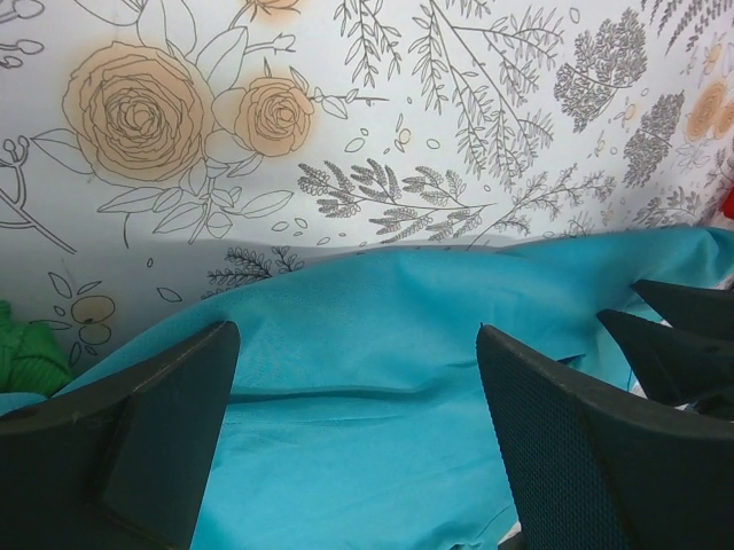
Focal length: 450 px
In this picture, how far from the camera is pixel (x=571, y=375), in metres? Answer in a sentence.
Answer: In camera coordinates, pixel (x=571, y=375) has a depth of 0.097 m.
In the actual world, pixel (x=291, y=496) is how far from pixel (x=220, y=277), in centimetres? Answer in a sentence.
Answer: Pixel (x=220, y=277) lies at a distance from pixel (x=291, y=496) of about 14.1 cm.
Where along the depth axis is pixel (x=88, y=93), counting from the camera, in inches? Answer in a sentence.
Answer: From where the picture was taken, pixel (x=88, y=93) is about 4.7 in away.
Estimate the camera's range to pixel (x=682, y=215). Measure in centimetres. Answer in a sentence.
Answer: In camera coordinates, pixel (x=682, y=215) has a depth of 37.4 cm.
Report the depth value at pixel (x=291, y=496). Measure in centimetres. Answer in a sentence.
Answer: Along the camera's viewing axis, pixel (x=291, y=496) is 24.3 cm out.
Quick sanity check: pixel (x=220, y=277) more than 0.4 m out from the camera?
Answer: no
